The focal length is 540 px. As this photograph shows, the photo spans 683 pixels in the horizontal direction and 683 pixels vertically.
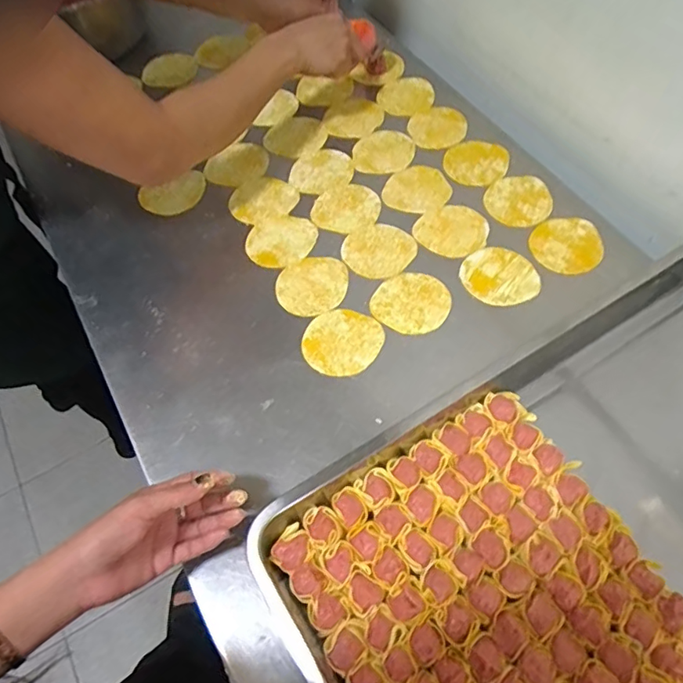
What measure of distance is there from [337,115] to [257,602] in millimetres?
627

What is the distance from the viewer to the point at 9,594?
0.36 metres

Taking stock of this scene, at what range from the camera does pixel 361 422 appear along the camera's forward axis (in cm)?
54.1

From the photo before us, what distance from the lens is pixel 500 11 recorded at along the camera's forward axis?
72.2 cm

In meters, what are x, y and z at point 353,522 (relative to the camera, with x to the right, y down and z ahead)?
(0.011, 0.157, 0.466)

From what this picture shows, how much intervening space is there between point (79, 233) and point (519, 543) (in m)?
0.61

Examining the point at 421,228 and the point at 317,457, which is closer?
the point at 317,457

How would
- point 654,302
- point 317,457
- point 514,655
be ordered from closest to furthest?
point 514,655
point 317,457
point 654,302

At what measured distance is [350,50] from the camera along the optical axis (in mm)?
668

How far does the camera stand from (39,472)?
4.423 feet

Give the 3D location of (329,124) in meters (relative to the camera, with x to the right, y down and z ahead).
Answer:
(-0.017, -0.306, 0.755)

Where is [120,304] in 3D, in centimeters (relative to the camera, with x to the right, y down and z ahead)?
(-26.3, -4.4, 63.7)

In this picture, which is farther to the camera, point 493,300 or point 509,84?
point 509,84

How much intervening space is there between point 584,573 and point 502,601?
0.07 metres

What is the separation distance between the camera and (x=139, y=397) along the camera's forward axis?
0.57 m

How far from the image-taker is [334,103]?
771mm

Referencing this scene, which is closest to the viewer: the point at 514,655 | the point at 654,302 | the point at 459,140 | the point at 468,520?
the point at 514,655

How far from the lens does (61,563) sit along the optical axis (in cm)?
37.6

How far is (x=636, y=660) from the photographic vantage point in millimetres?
404

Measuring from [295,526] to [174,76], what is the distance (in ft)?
2.18

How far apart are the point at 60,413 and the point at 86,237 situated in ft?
2.83

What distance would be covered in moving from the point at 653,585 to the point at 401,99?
663 mm

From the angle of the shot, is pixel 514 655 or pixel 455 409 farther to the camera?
pixel 455 409
